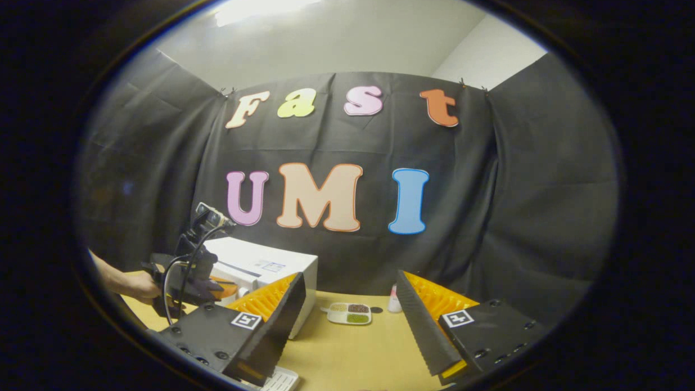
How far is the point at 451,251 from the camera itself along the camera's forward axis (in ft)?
2.237

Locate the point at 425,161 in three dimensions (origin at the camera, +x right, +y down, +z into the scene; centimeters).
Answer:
(33.0, -16.5, 69.5)

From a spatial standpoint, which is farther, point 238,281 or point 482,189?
point 482,189

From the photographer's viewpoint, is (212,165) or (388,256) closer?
(388,256)

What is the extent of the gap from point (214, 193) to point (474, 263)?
141.6 cm

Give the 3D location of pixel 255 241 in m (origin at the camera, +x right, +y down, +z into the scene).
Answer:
(-0.444, 0.248, 0.755)

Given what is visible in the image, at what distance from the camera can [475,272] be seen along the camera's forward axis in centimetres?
63.5

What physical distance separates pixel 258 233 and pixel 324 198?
377 millimetres

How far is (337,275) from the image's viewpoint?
0.715 metres

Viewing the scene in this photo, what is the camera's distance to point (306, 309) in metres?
0.470

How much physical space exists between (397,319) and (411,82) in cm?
124.1

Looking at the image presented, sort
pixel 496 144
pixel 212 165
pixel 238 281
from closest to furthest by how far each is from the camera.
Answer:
1. pixel 238 281
2. pixel 496 144
3. pixel 212 165

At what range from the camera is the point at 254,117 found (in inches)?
32.83

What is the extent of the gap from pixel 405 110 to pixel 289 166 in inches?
23.90

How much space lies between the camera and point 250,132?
819mm

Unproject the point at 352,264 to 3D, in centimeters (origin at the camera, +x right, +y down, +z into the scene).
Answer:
(2.0, 33.4, 71.5)

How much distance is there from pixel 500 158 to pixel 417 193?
47.3 centimetres

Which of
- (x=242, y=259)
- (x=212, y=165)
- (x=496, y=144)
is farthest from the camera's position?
(x=212, y=165)

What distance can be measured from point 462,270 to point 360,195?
2.148 feet

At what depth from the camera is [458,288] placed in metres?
0.673

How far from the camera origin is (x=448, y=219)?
26.18 inches

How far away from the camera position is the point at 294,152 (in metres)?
0.775
